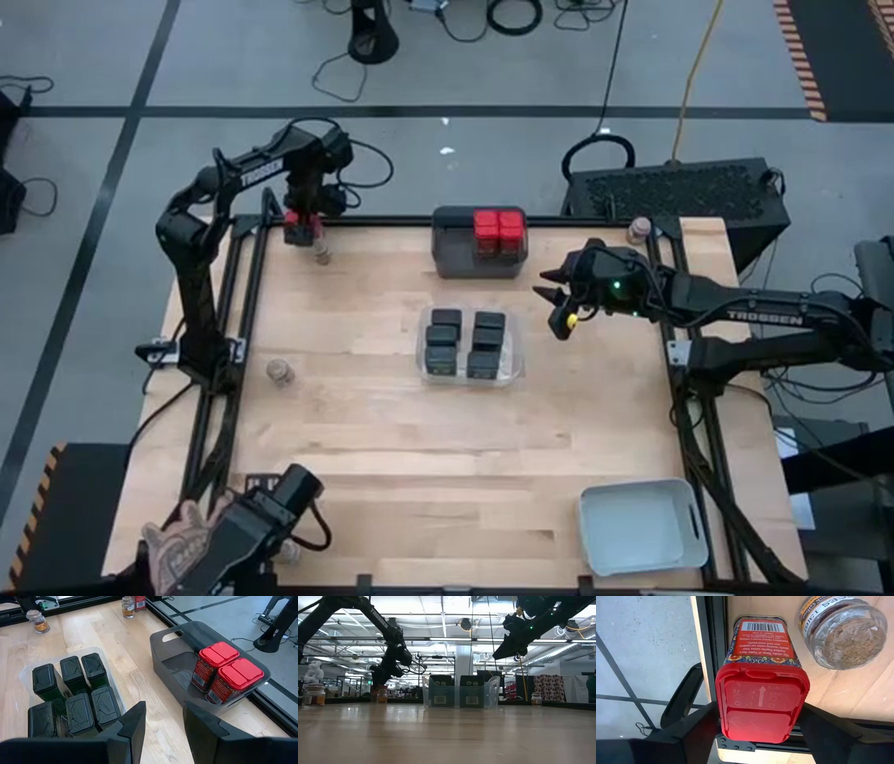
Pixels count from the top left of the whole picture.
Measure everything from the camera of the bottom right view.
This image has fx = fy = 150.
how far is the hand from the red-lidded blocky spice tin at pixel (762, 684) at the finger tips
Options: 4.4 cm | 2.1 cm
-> 4.4 cm
